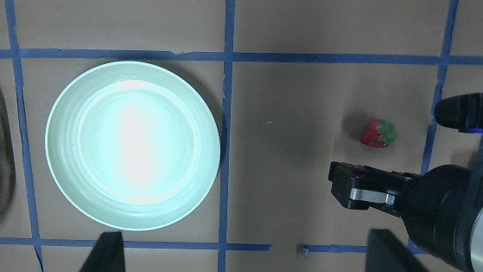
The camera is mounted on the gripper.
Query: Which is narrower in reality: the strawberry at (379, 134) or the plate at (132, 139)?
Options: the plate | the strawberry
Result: the strawberry
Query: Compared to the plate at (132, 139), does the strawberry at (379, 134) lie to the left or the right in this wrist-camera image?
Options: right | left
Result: right
